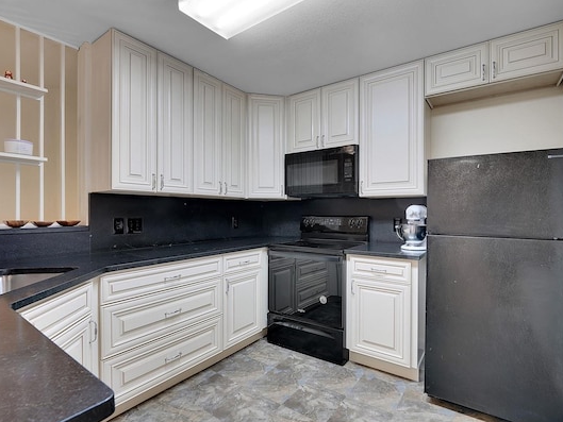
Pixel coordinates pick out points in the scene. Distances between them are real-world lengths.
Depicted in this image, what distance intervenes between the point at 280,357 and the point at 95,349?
1.26 meters

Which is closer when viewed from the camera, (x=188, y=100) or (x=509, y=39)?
(x=509, y=39)

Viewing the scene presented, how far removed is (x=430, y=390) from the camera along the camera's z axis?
1705 millimetres

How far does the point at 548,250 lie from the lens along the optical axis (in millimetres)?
1384

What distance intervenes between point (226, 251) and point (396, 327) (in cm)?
131

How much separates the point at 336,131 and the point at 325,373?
6.17ft

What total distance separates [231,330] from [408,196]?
1.70m

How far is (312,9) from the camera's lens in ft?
5.38

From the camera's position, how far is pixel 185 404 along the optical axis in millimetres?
1794

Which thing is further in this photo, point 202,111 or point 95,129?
point 202,111

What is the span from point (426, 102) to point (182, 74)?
182 centimetres

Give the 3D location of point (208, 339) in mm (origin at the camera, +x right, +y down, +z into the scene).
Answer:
(-504, 901, 2144)

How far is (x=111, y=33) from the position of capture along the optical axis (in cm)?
191

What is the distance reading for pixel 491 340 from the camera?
152cm

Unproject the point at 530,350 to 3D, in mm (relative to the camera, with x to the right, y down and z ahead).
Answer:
(1251, 700, 1423)

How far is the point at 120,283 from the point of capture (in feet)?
5.56

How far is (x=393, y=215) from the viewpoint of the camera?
256 cm

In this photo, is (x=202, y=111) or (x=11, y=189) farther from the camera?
(x=202, y=111)

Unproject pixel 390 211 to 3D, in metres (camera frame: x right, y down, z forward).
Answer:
(0.95, 0.00, 2.58)

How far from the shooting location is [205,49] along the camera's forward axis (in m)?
2.10

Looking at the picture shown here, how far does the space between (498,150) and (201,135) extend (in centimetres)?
226
